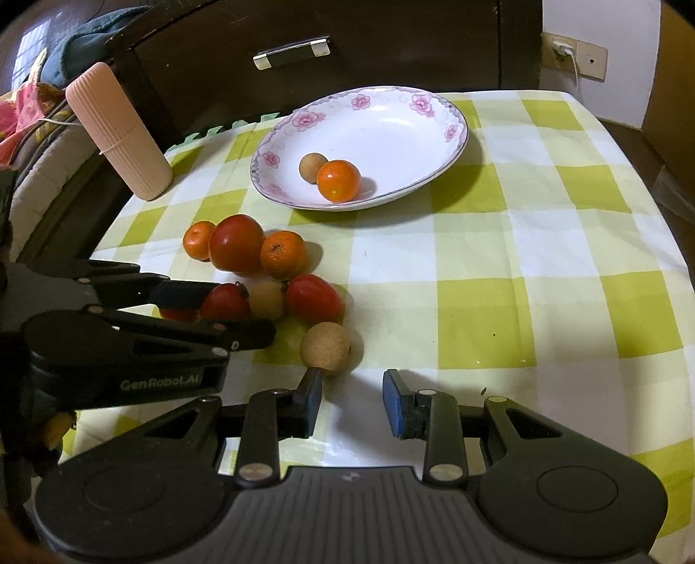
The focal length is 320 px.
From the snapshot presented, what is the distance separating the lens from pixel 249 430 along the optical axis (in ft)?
0.237

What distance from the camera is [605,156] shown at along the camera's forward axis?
202mm

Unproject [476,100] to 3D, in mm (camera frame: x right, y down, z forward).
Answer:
(134, -215, 277)

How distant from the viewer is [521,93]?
0.265 m

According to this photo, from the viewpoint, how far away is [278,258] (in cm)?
20.4

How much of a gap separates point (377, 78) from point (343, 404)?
0.339 metres

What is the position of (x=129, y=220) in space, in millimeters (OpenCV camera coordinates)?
(-272, -101, 323)

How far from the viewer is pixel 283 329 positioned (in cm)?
20.2

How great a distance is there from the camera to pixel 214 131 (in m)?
0.381

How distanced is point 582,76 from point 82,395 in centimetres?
91.7

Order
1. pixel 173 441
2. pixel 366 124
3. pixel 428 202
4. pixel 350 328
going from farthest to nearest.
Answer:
pixel 366 124
pixel 428 202
pixel 350 328
pixel 173 441

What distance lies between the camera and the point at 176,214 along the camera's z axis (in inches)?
11.77

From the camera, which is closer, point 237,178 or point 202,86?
point 237,178

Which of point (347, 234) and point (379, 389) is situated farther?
point (347, 234)

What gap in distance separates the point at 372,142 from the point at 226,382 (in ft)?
0.765

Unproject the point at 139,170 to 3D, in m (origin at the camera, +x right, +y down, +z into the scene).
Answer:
(-0.241, -0.150, 0.290)

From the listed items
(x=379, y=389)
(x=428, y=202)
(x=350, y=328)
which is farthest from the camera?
(x=428, y=202)

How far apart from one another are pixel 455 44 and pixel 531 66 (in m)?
0.087

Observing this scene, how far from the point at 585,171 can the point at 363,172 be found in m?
0.193

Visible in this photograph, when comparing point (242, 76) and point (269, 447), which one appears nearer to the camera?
point (269, 447)

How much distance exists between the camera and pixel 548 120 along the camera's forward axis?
24.0cm

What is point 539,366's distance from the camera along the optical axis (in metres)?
0.151

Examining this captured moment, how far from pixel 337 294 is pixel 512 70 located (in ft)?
1.028
